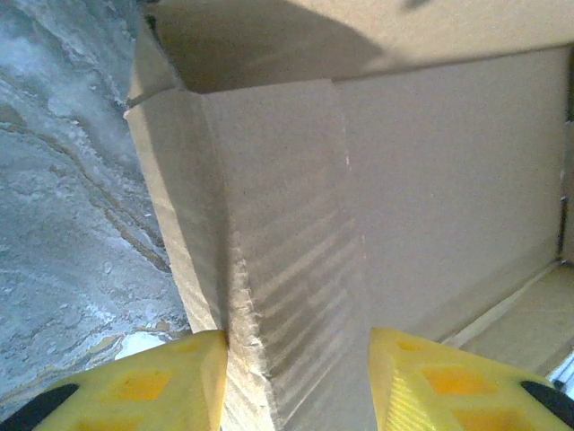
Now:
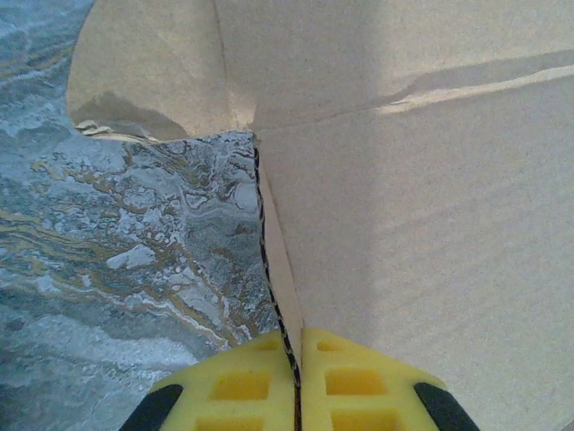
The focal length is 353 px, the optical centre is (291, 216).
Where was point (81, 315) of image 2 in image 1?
out of view
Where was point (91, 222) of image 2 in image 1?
out of view
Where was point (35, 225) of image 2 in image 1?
out of view
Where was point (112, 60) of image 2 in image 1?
out of view
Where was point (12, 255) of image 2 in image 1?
out of view
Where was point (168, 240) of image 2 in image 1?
out of view
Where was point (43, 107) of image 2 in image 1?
out of view
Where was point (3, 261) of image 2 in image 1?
out of view
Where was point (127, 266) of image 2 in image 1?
out of view
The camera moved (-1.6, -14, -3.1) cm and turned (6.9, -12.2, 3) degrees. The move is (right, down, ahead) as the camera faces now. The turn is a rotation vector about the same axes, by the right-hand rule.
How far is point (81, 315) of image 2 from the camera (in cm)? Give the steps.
Same point in image 1: out of view, so can't triangulate
Estimated depth ≈ 12.7 cm
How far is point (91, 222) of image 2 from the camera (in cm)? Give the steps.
Same point in image 1: out of view, so can't triangulate
Estimated depth ≈ 12.7 cm
